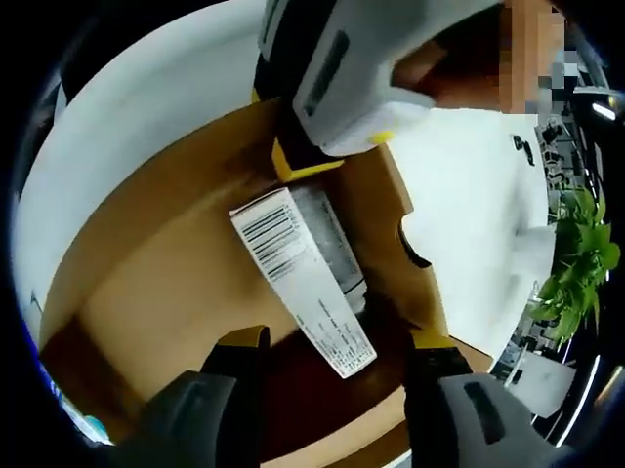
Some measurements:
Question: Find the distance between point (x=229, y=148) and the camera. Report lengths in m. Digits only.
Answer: 0.077

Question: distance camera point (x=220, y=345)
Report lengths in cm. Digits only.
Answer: 7.5

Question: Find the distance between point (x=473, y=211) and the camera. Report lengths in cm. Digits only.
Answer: 25.4

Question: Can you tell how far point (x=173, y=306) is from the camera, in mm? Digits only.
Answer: 122

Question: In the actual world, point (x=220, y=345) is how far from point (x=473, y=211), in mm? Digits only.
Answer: 337

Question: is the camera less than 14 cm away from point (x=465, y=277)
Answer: No

